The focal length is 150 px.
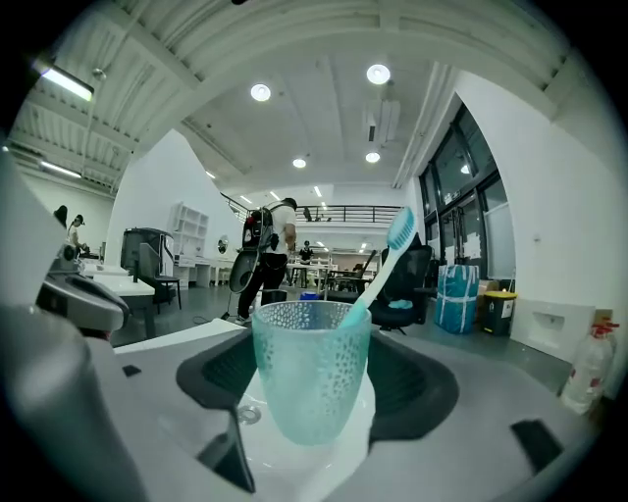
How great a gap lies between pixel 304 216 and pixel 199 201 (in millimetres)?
4331

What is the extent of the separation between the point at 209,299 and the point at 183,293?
590mm

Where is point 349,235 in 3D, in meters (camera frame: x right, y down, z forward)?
(1.493, -0.873, 6.063)

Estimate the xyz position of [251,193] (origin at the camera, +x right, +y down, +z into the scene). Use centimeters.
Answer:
(-321.2, -325.3, 697.0)

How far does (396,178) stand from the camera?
5.054m

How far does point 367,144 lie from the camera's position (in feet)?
14.497

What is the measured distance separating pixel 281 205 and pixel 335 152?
16.869 feet

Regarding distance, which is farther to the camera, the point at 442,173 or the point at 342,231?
the point at 342,231

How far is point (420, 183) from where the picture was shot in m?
4.374

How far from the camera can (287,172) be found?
245.20 inches

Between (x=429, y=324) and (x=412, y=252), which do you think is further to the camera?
(x=429, y=324)

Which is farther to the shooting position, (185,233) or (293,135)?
(293,135)

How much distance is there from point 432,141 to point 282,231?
4739 mm

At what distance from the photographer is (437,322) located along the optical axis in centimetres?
166.4

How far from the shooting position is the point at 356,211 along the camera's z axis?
5948 millimetres

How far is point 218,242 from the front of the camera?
12.184ft

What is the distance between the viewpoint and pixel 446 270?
5.207 feet
